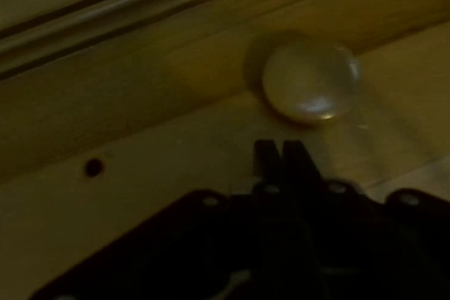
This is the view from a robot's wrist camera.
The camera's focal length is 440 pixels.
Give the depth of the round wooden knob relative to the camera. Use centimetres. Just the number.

21.9

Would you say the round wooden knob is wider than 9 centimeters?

no

